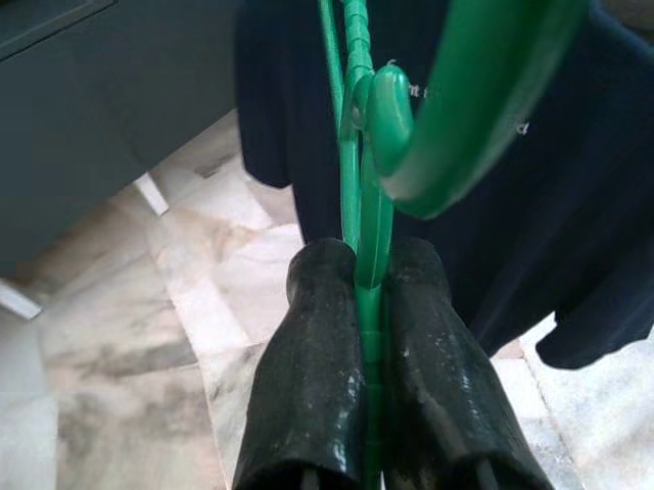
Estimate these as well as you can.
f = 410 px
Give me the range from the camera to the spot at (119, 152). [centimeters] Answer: 82
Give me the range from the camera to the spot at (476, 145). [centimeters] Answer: 5
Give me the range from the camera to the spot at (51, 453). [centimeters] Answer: 76
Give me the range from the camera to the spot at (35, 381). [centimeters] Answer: 84
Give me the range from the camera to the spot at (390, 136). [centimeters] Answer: 7
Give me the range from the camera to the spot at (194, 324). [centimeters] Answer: 88
